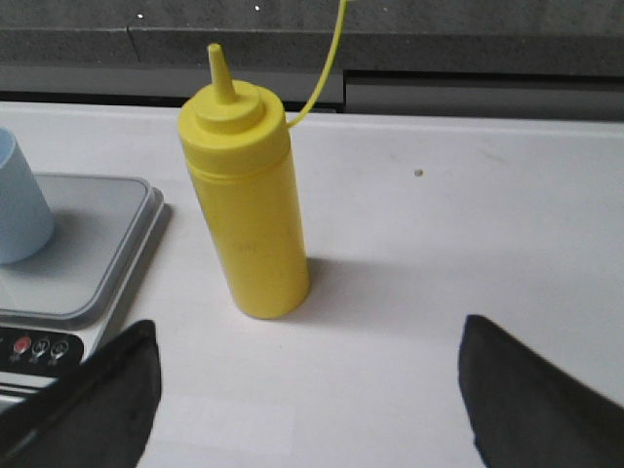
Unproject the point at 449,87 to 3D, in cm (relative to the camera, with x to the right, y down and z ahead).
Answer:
(14.9, -14.3, 50.9)

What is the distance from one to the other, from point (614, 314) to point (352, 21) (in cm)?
34.4

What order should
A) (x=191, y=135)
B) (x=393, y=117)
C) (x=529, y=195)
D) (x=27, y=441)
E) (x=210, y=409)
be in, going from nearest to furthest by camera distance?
(x=27, y=441), (x=191, y=135), (x=210, y=409), (x=529, y=195), (x=393, y=117)

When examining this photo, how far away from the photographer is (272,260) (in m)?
0.318

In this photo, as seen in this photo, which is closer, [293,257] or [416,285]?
[293,257]

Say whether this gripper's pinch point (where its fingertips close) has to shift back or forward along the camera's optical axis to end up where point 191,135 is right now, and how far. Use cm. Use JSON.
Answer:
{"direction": "forward", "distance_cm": 13.8}

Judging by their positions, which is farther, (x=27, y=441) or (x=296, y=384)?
(x=296, y=384)

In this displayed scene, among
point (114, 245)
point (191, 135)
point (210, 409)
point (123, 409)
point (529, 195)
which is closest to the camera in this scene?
point (123, 409)

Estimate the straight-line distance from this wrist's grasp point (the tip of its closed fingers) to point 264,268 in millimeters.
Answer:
208

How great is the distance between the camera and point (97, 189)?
0.426 m

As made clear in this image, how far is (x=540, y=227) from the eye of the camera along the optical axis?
1.344 ft

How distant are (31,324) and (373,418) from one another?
254 mm

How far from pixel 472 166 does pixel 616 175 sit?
12.6 cm

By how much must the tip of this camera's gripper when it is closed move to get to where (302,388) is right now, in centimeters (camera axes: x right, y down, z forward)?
(-0.7, 8.1, 21.3)

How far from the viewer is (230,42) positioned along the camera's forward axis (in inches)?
19.27

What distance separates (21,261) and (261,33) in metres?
0.298

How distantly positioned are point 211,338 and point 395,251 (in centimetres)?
16.5

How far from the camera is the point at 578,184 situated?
1.442 feet

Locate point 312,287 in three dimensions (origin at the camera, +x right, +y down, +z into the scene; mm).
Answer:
(3, 52, 385)

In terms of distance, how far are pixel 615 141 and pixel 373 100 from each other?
243 mm

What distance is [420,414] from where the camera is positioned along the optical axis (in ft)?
1.029

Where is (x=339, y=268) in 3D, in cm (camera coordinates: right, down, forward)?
(2.5, 3.8, 39.6)

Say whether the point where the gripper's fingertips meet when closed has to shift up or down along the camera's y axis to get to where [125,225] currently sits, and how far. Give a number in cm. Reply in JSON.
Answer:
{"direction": "up", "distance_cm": 3.0}

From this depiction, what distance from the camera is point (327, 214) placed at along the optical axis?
43.9cm

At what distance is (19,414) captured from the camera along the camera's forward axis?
73mm

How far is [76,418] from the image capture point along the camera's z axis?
76 mm

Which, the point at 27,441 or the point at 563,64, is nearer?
the point at 27,441
